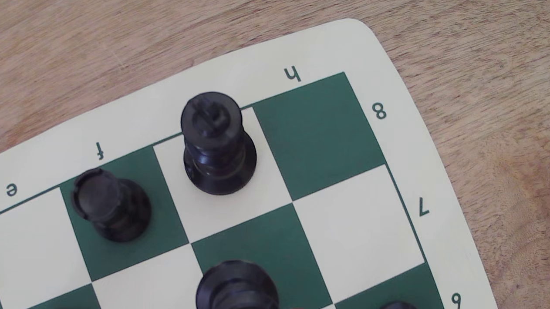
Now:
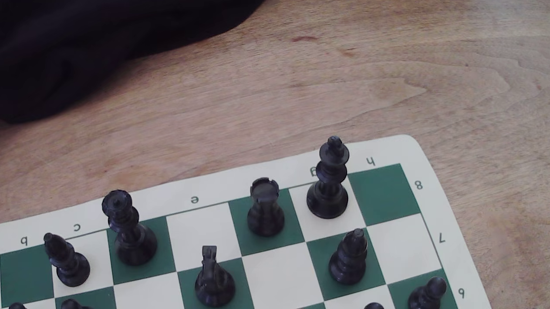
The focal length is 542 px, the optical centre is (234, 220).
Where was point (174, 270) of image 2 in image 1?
out of view
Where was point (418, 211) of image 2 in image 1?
[382, 161]
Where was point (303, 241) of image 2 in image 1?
[186, 243]
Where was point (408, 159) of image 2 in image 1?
[356, 63]
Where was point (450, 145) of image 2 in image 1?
[427, 31]
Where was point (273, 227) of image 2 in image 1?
[134, 228]
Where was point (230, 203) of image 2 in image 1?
[63, 188]
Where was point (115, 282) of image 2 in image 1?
out of view
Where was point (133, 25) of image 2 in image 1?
out of view
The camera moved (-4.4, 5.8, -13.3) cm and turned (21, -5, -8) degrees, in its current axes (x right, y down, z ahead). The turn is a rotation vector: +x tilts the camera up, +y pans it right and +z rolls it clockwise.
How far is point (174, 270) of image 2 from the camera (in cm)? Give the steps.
In image 1: out of view, so can't triangulate
Depth by eye ≈ 29.5 cm
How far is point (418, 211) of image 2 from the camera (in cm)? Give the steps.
In image 1: (382, 161)
Lens distortion: too large to triangulate
Depth by eye ≈ 30.4 cm
